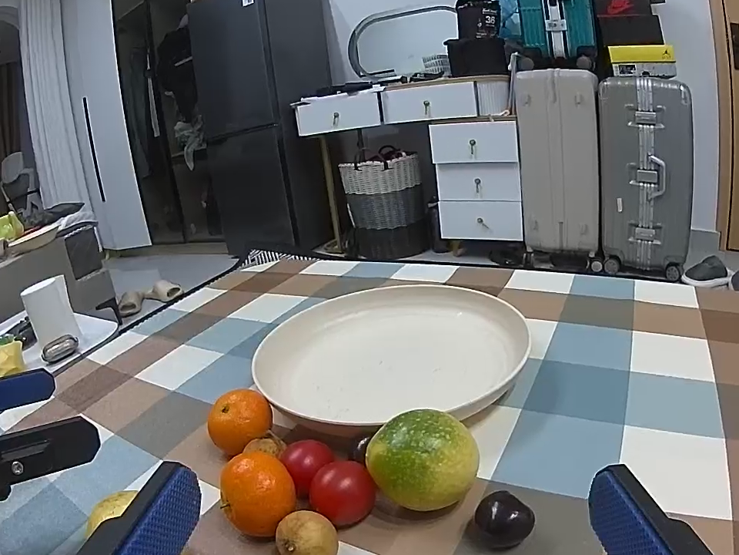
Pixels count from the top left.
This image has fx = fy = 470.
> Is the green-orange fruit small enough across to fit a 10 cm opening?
yes
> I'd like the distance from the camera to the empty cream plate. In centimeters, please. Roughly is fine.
37 cm
